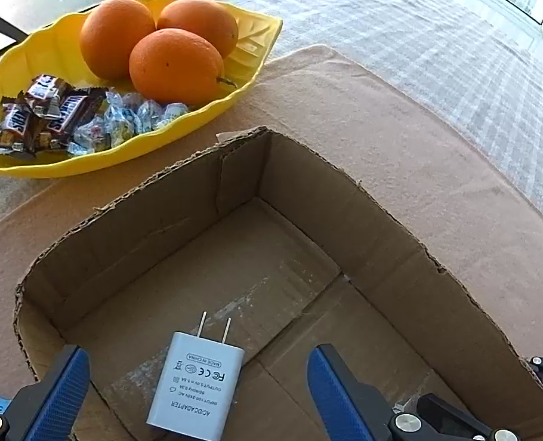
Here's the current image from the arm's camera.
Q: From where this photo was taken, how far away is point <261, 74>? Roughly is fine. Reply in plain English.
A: It's 34 cm away.
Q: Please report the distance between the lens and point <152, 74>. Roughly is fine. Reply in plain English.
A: Roughly 24 cm from the viewpoint.
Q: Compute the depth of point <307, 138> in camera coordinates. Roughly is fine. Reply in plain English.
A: Somewhere near 30 cm.
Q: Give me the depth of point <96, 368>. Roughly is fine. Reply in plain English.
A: 16 cm, roughly.
